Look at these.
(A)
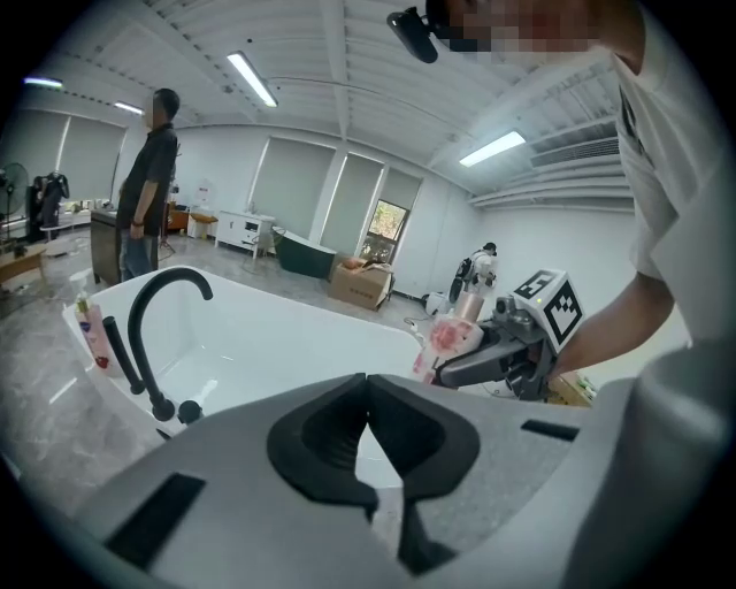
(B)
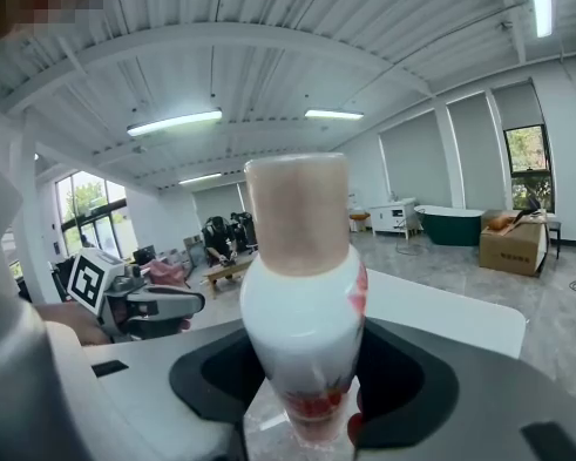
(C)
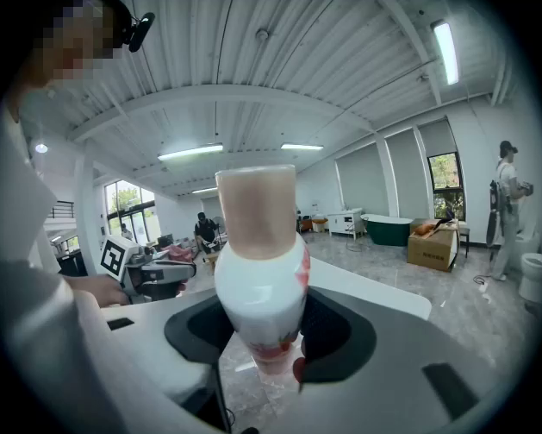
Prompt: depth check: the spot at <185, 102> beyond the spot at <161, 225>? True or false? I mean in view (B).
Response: false

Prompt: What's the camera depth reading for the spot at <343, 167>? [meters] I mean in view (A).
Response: Maybe 3.02 m.

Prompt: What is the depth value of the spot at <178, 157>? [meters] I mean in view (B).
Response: It's about 3.31 m away.

